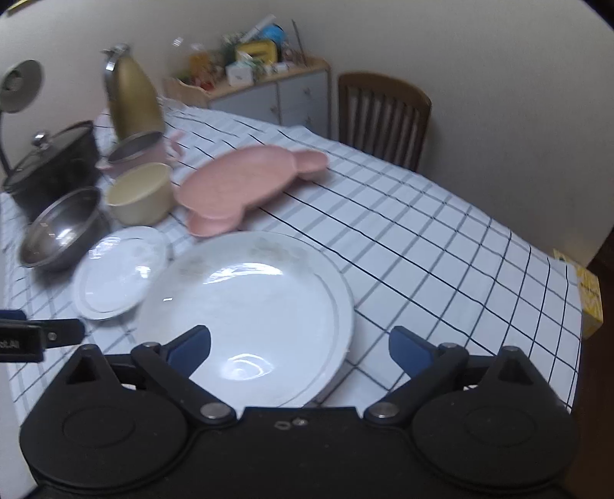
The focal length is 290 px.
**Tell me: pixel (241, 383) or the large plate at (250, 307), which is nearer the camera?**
Pixel (241, 383)

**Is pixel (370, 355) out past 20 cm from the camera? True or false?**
True

